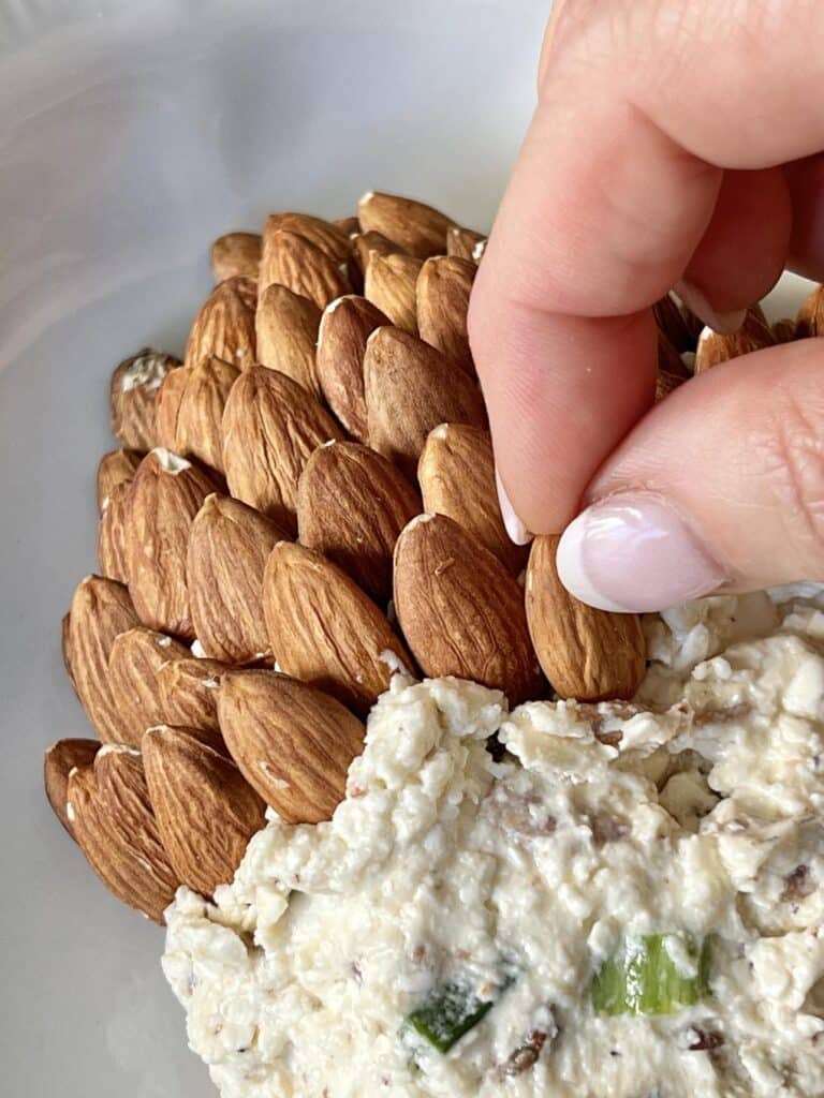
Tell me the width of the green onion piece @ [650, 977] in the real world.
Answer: Approximately 0.008 metres
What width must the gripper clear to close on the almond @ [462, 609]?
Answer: Approximately 0.013 metres
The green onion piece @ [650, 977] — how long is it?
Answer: Approximately 0.013 metres
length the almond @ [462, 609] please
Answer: Approximately 0.022 metres
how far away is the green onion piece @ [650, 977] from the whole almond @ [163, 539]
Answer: Approximately 0.075 metres
